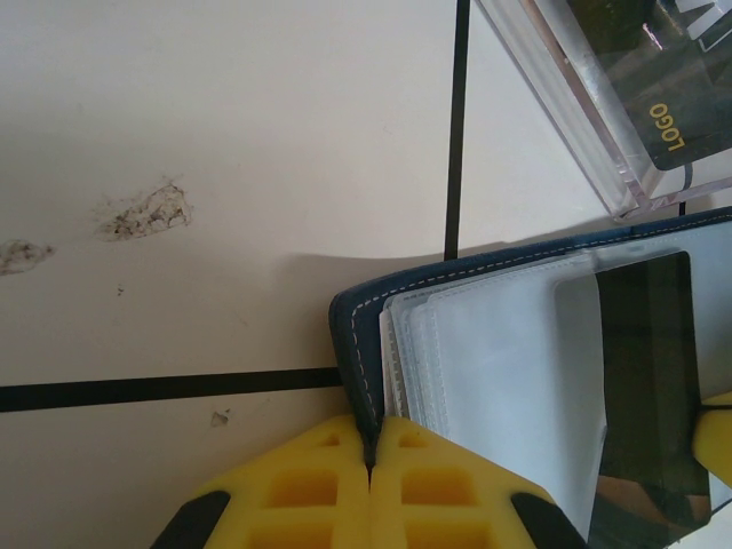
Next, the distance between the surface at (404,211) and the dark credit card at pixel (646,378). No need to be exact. 88mm
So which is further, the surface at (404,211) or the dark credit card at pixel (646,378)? the dark credit card at pixel (646,378)
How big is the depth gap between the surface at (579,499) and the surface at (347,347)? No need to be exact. 33mm
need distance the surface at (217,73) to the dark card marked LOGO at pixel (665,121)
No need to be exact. 116mm
